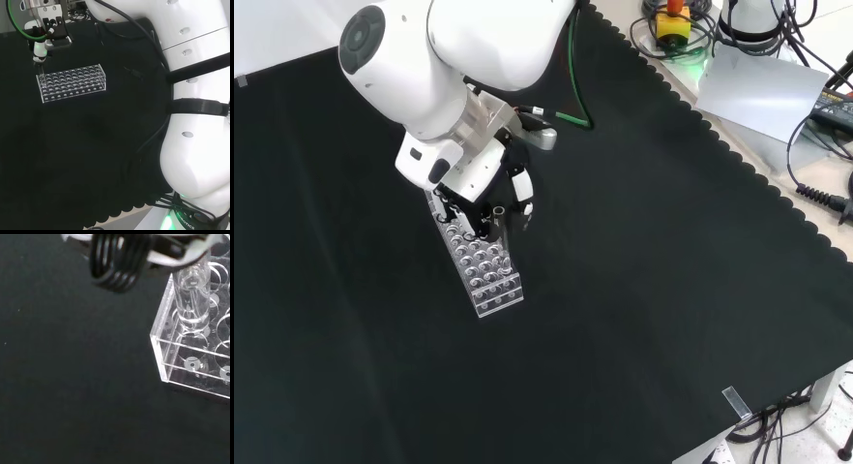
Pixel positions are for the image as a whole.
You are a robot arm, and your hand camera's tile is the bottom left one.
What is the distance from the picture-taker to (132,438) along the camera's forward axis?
28.3 centimetres

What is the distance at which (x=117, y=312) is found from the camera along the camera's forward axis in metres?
0.320

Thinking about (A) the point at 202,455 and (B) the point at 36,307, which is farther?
(B) the point at 36,307

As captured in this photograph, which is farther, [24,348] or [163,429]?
[24,348]

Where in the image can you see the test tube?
(192,302)

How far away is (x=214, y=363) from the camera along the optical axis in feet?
0.944

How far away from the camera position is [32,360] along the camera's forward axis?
12.47 inches

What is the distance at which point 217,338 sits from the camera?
0.293 m

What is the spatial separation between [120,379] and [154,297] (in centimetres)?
6.8

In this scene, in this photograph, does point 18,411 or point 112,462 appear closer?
point 112,462

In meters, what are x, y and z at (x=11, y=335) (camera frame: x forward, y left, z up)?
(0.328, 0.078, 0.010)

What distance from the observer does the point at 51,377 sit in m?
0.309

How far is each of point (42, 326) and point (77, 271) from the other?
5.2 centimetres

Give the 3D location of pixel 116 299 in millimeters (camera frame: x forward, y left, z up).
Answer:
(324, -1, 38)

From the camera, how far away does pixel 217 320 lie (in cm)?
29.8

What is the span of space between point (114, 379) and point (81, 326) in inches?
1.92

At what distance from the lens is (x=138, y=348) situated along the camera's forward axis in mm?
306

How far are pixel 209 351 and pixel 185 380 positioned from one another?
0.026m
